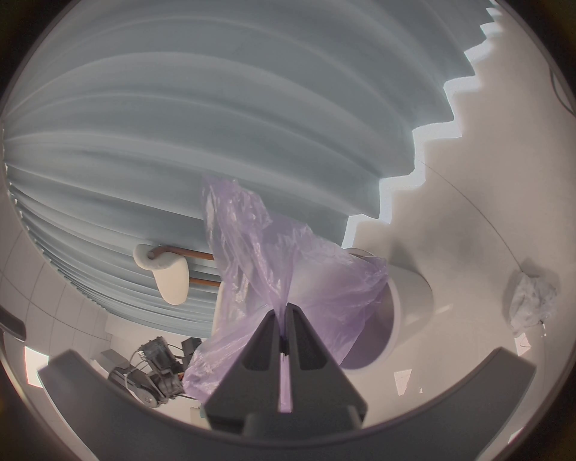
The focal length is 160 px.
Is the gap between the camera and the point at <407, 218> smaller than 0.18 m? Answer yes or no. no
I'd like to know the distance between the point at <247, 143> and the point at <386, 118>. In metres, please. Just the number. 0.324
Could you check if the point at <346, 172> is closer to the camera than 0.84 m? Answer yes or no. yes
Which has more distance from the camera: the point at <224, 157> or the point at <331, 141>? point at <331, 141>
How far is the point at <386, 118> from me, looking through this camera? In metres, please. Just the number. 0.271
